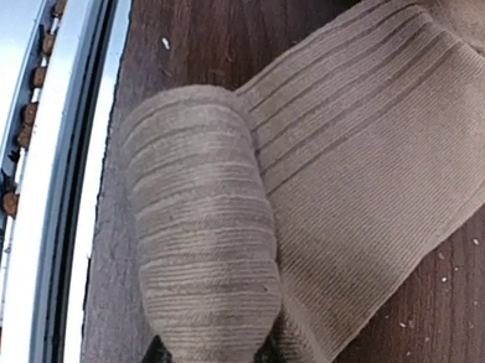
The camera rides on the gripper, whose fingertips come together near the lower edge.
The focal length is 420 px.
The lateral offset of the tan sock at pixel (388,124) from the gripper fingertips is 5.7 cm to the right.
In the pointing direction, the distance still to close between the jaws and the tan sock at pixel (388,124) is 5.6 cm.
From the hand camera's perspective, the tan sock at pixel (388,124) is offset from the gripper centerline by 3.7 cm up.
